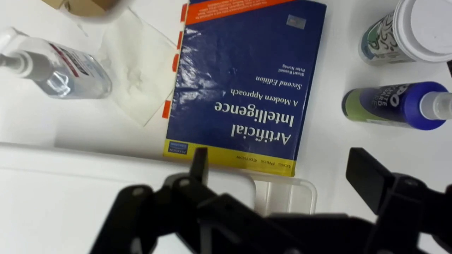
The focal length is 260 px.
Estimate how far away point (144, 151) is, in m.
0.393
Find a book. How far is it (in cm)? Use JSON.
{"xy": [243, 95], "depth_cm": 34.8}
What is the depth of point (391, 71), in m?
0.400
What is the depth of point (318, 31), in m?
0.348
